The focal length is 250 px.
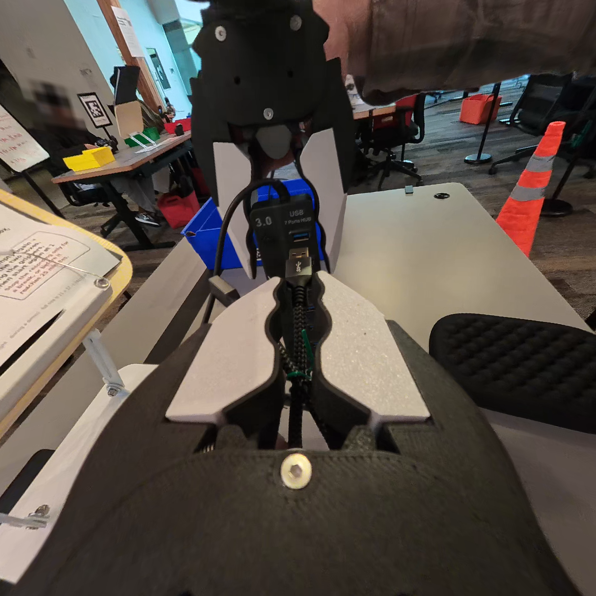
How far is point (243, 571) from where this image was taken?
0.038 m

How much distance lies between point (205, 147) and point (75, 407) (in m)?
0.416

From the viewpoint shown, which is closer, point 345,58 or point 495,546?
point 495,546

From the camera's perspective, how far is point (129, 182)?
7.073 ft

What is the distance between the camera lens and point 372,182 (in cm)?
260.8

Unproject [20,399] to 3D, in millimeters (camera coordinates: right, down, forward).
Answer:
(-205, 75, 185)

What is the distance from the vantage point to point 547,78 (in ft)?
6.049

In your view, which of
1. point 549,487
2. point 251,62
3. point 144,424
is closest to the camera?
point 144,424

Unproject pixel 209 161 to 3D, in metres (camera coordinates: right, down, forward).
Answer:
(-0.059, -0.091, 0.166)

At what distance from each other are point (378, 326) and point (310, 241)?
108 millimetres

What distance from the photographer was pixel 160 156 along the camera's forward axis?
2.287 metres

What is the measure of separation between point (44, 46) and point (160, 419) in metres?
8.025

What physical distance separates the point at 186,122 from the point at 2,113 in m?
2.048

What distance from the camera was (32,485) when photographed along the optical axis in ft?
0.946

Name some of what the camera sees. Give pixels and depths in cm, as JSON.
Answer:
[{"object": "pale grey desk", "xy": [419, 251], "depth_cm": 48.0}]

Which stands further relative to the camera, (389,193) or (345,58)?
(389,193)

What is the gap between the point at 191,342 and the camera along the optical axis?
3.30 inches

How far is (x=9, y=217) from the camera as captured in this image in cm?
25.4
